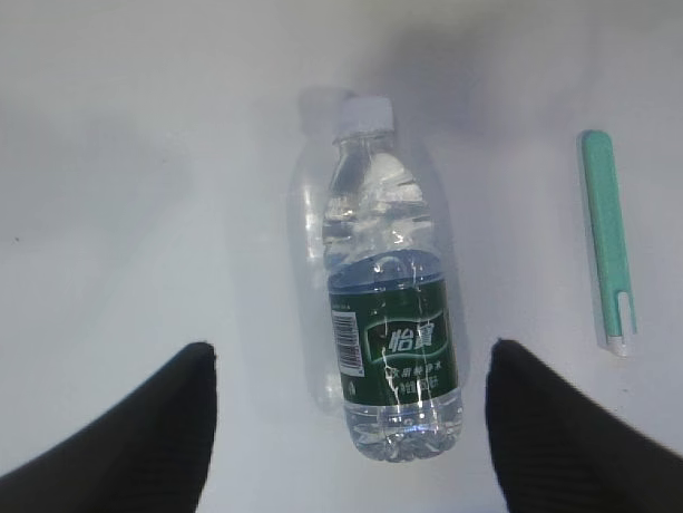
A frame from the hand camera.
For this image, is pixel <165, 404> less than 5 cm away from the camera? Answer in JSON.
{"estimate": false}

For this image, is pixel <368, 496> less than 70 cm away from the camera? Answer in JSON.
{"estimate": true}

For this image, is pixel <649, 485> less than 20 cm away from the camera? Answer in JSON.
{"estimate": true}

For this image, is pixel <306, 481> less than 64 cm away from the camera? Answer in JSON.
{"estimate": true}

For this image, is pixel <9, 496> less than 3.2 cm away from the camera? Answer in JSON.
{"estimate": false}

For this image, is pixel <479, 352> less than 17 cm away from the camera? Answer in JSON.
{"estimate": false}

